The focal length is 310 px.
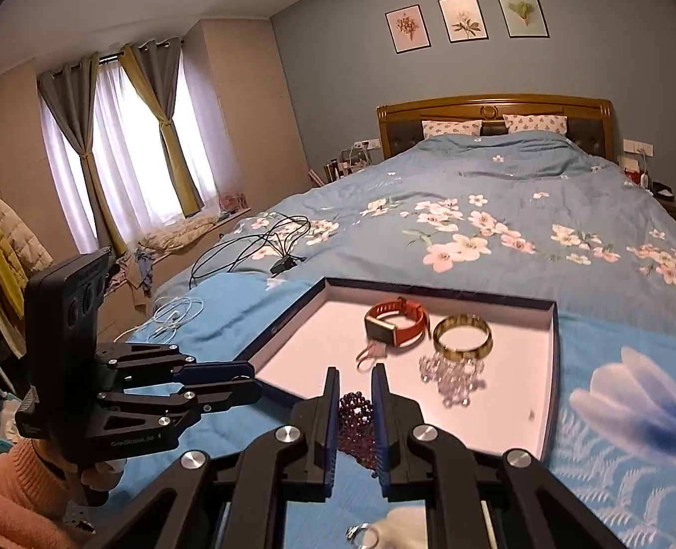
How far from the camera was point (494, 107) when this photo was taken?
169.6 centimetres

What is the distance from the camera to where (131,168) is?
1.995m

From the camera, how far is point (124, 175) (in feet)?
6.407

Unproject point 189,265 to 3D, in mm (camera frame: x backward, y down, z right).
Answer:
(-2155, -90, -1138)

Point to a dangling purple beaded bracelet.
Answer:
(355, 425)

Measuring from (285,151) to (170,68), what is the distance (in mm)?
1457

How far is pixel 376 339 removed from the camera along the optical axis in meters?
0.325

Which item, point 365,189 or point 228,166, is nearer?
point 365,189

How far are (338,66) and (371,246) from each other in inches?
95.24

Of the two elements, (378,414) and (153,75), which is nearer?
(378,414)

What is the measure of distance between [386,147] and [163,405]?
2547 millimetres

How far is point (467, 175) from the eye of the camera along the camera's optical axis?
45.84 inches

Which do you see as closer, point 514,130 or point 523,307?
point 523,307

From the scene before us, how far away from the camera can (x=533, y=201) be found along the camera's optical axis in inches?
33.83

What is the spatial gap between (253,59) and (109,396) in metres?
3.107

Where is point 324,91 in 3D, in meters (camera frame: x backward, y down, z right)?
(-2.494, -1.713, -0.144)

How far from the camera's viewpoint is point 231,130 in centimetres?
234.1

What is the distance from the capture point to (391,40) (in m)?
1.897
